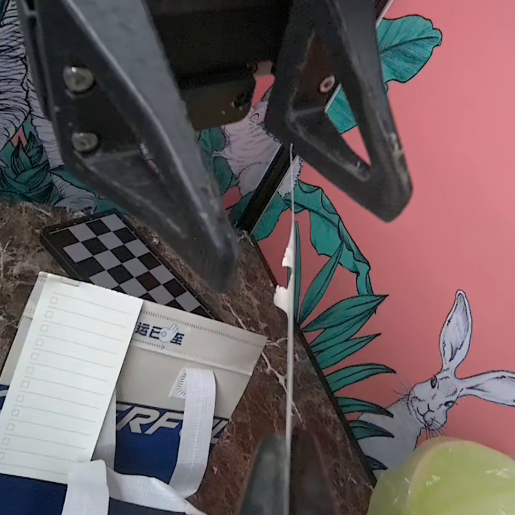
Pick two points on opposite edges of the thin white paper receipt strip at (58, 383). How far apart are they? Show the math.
Actual size ≈ 7.1 cm
Endpoints: (16, 370), (111, 399)
Size in pixels = √((111 − 16)² + (399 − 370)²) = 99 px
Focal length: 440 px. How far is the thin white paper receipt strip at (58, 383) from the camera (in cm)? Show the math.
Depth = focal length × actual size / size in pixels = 440 × 7.1 / 99 = 31.6 cm
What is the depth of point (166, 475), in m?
0.40
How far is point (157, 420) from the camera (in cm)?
38.8
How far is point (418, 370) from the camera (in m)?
0.70
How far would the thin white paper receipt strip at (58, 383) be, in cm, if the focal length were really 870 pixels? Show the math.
Depth = focal length × actual size / size in pixels = 870 × 7.1 / 99 = 62.4 cm
